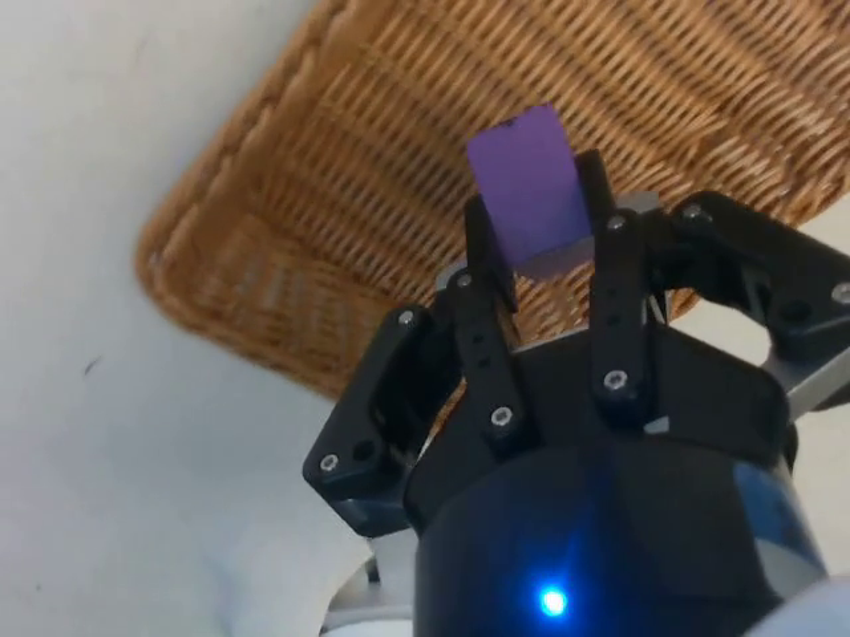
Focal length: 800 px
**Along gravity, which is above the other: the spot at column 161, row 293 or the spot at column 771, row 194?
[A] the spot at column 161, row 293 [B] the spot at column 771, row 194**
A

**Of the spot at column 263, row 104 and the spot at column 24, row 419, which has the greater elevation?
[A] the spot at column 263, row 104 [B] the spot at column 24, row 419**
A

